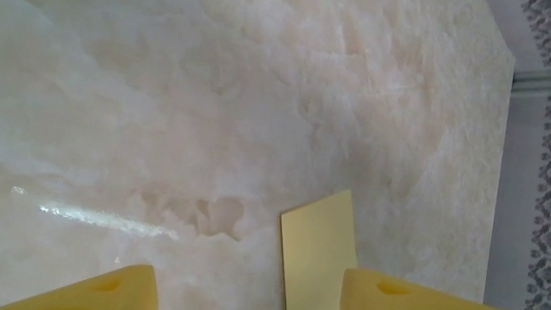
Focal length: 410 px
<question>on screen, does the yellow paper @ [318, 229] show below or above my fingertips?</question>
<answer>above</answer>
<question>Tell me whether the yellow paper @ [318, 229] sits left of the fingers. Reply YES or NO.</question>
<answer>NO</answer>
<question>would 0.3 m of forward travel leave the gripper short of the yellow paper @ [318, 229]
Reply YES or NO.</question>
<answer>NO</answer>
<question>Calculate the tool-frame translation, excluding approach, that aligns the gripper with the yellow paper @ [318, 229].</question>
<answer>right by 0.055 m, then down by 0.137 m</answer>
